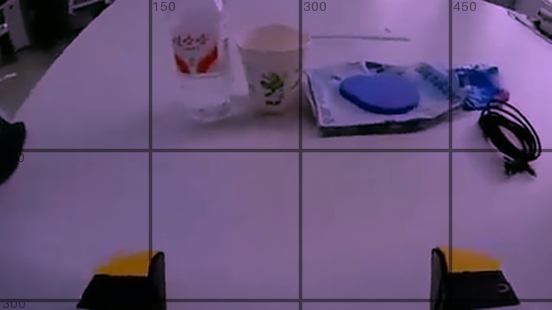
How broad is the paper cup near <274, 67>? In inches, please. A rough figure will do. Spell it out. Two inches.
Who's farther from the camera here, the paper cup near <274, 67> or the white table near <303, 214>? The paper cup.
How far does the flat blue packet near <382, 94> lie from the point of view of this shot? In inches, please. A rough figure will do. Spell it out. Thirteen inches.
